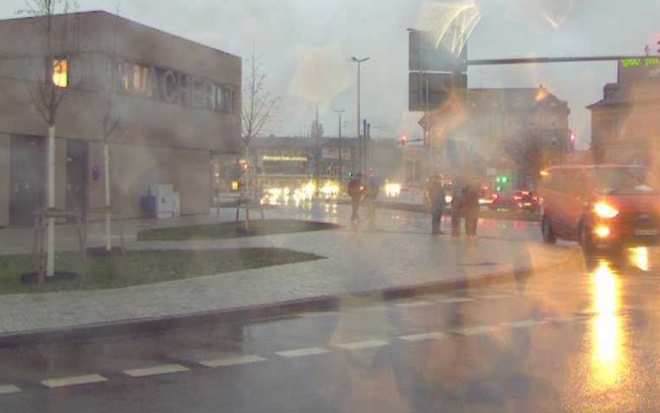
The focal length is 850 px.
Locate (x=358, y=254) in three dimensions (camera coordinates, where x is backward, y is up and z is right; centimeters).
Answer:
(-1648, -87, 50)

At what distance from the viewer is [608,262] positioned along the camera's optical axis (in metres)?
19.7

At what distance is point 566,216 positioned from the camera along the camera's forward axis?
21161 millimetres

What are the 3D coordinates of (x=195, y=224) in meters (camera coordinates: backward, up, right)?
(-27.35, -0.56, -4.43)

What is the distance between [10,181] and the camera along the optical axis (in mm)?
26286

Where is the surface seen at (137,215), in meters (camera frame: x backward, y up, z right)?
(-30.47, -0.33, -7.09)

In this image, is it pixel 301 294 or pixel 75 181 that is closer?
pixel 301 294

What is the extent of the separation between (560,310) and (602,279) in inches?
422

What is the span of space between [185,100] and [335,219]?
37.1ft

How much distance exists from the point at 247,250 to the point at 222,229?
7.72m

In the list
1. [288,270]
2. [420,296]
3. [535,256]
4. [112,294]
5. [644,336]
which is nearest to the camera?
[112,294]

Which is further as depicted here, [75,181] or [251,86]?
[75,181]

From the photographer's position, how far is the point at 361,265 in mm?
13945

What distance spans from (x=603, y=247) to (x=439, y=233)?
4411mm

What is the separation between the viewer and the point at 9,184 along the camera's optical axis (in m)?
26.2

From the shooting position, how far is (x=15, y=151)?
86.7 ft

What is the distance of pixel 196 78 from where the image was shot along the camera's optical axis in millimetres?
38179

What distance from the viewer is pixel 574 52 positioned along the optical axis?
28014mm

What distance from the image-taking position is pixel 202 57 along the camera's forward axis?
38.4m

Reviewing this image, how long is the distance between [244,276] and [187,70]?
26.3 meters

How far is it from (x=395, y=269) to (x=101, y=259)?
624cm

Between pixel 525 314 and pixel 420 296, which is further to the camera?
pixel 420 296

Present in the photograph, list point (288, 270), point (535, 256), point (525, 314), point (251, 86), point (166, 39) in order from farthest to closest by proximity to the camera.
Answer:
point (166, 39) > point (251, 86) > point (535, 256) > point (288, 270) > point (525, 314)
